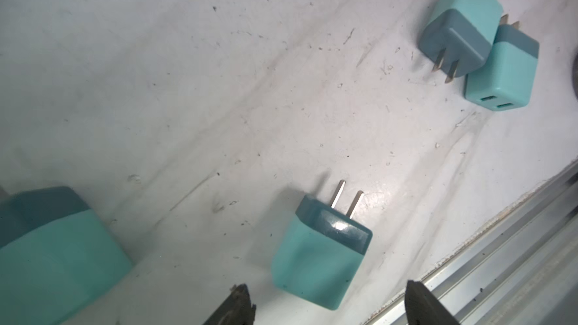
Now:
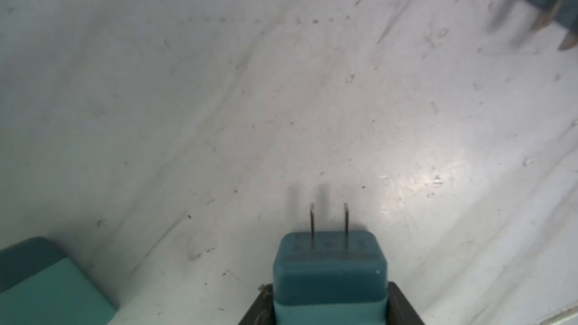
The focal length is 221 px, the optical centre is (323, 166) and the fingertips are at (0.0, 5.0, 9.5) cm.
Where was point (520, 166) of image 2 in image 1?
[434, 148]
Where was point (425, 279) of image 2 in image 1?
[387, 224]
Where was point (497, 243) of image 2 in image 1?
[426, 197]
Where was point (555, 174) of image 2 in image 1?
[451, 154]
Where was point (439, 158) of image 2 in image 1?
[391, 140]
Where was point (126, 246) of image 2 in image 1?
[153, 200]
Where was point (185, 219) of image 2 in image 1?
[214, 176]
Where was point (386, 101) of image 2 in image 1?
[361, 102]
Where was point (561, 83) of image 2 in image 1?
[448, 103]
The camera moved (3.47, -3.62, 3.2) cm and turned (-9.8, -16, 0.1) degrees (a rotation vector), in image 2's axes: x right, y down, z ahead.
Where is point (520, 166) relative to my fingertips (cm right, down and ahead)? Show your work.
Match in image 1: (434, 148)
Lens distortion: small
Corrected for the turn = (434, 148) rotated by (9.8, 16, -0.1) degrees = (533, 100)
Parallax in y = 100 - 166 = -66 px
Pixels from centre = 100 - 166 = -66 px
Depth = (focal length · move down - pixels from centre · move ahead) / parallax = (221 · (-3.62) - (-66) · 3.2) / (-66) = (-800.02 - (-211.2)) / (-66) = -588.82 / (-66) = 8.9 cm
Right of the camera = (x - centre x) · depth / focal length = (520 - 323) · 8.9 / 221 = 7.9 cm
Down from the camera = (y - centre y) · depth / focal length = (166 - 166) · 8.9 / 221 = 0.0 cm
Offset = (right, down, depth) - fingertips = (7.9, 0.0, 8.9) - (0.0, 5.0, 9.5) = (7.9, -5.0, -0.6) cm
Between the fingers? no
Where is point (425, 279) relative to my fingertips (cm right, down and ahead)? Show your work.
Match in image 1: (387, 224)
Lens distortion: small
Corrected for the turn = (387, 224) rotated by (9.8, 16, -0.1) degrees = (459, 189)
Parallax in y = 189 - 279 = -90 px
Pixels from centre = 189 - 166 = 23 px
Depth = (focal length · move down - pixels from centre · move ahead) / parallax = (221 · (-3.62) - 23 · 3.2) / (-90) = (-800.02 - 73.6) / (-90) = -873.62 / (-90) = 9.7 cm
Right of the camera ≈ 4.5 cm
Down from the camera ≈ 4.6 cm
Offset = (right, down, depth) - fingertips = (4.5, 4.6, 9.7) - (0.0, 5.0, 9.5) = (4.5, -0.4, 0.2) cm
Between the fingers? maybe
